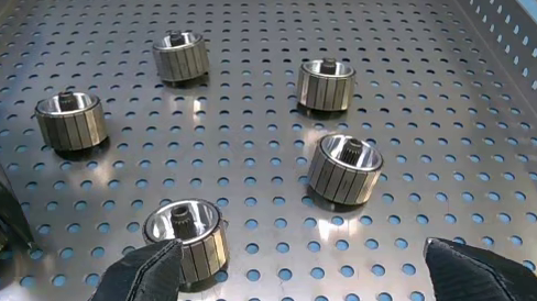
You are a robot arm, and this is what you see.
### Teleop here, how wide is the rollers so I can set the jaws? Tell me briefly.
roughly 3 centimeters

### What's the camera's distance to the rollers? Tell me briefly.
Estimated at 21 centimeters.

